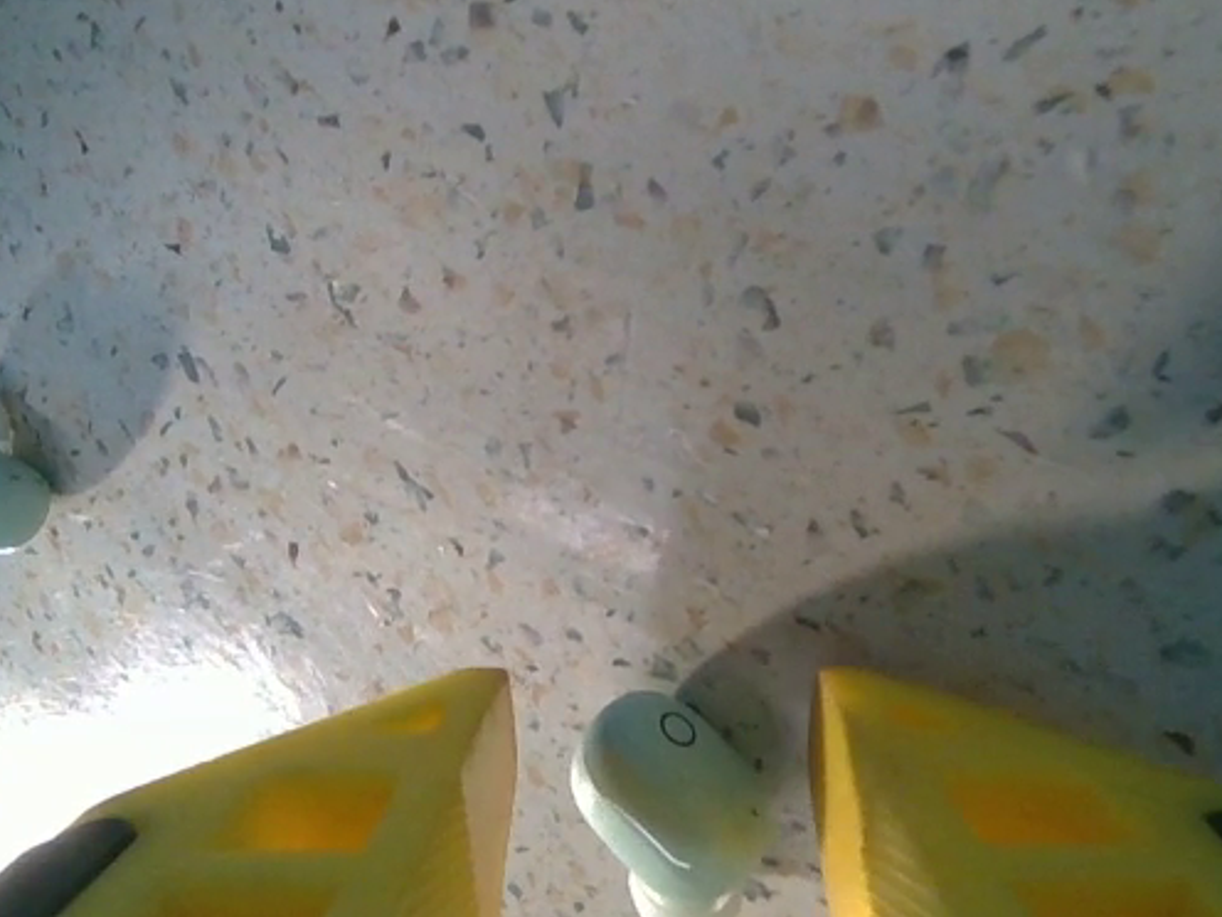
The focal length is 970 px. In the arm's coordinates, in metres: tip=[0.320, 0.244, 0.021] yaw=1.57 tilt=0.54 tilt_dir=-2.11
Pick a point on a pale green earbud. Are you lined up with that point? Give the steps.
Pale green earbud: at (681, 817)
Spot straight below the gripper: (698, 677)
Gap right in the picture ≈ 0.002 m
Gap up in the picture ≈ -0.010 m
Picture right, in the arm's axes = (cos(yaw), sin(yaw)) = (cos(1.57), sin(1.57)) = (0.001, 1.000)
Picture up, in the arm's axes = (-sin(yaw), cos(yaw)) = (-1.000, 0.001)
Move = gap right × picture right + gap up × picture up = 0.002 × (0.001, 1.000) + (-0.010) × (-1.000, 0.001) = (0.010, 0.002) m
New position = tip + move = (0.320, 0.244) + (0.010, 0.002) = (0.330, 0.246) m
Length of the move = √(0.010² + 0.002²) = 0.010 m
Lined up (within 0.02 m)? 0.010 < 0.02, so yes
